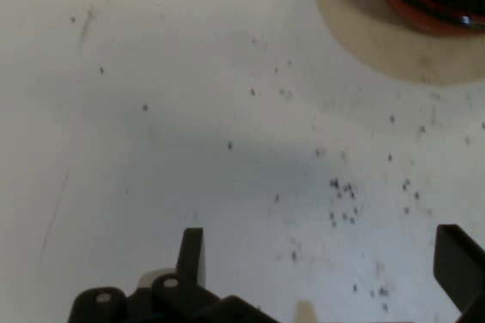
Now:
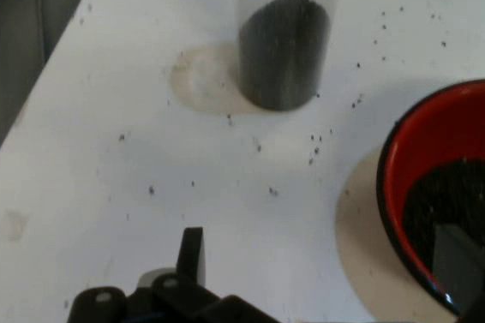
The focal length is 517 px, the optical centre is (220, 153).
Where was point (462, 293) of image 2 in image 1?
on the gripper
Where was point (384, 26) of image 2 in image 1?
out of view
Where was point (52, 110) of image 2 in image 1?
out of view
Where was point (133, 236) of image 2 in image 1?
out of view
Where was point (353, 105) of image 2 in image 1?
out of view
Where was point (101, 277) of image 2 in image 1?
out of view
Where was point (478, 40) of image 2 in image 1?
out of view
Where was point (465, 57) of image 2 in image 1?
out of view
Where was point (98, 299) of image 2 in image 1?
on the gripper
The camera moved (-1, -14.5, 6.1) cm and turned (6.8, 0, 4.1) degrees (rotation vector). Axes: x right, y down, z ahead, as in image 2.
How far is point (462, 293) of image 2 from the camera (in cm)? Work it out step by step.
In image 1: it moves with the camera, so can't triangulate
Depth ≈ 15.1 cm
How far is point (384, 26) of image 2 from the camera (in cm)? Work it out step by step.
In image 1: out of view, so can't triangulate
Depth ≈ 41.6 cm
